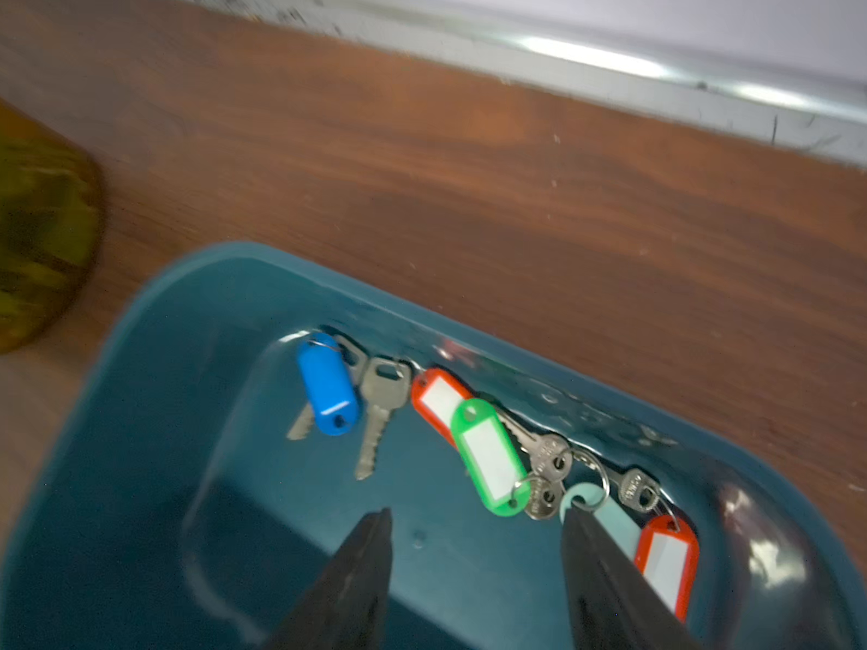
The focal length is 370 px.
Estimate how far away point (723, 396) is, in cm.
16.3
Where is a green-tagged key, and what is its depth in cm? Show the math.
Position in the image: (483, 440)
Opposite edges: (467, 468), (513, 446)
Apparent size = √((513 - 467)² + (468 - 446)²) = 51 px
Physical size ≈ 2.2 cm
Depth = focal length × physical size / apparent size = 370 × 2.2 / 51 = 16.0 cm
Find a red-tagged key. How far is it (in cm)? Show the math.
Position in the image: (439, 393)
Opposite edges: (427, 420), (462, 384)
Apparent size = √((462 - 427)² + (420 - 384)²) = 50 px
Physical size ≈ 2.3 cm
Depth = focal length × physical size / apparent size = 370 × 2.3 / 50 = 17.0 cm
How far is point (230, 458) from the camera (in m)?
0.18
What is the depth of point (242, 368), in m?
0.18
